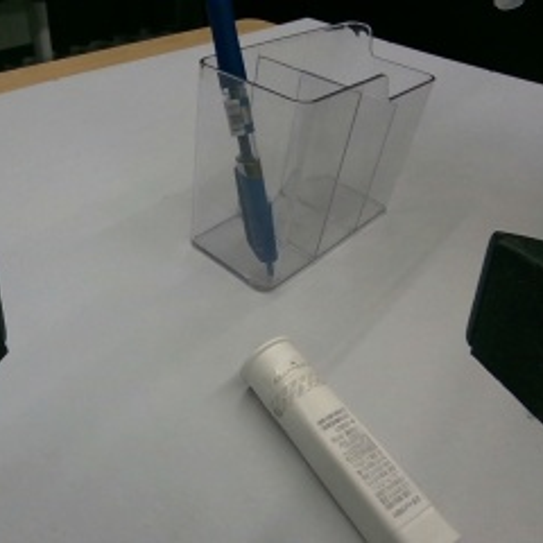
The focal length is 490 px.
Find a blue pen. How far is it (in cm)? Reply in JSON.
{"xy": [250, 179], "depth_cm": 22.5}
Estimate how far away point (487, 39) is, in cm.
80.1
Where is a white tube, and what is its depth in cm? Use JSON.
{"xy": [392, 514], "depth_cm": 15.4}
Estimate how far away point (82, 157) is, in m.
0.352
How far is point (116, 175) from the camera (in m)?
0.337
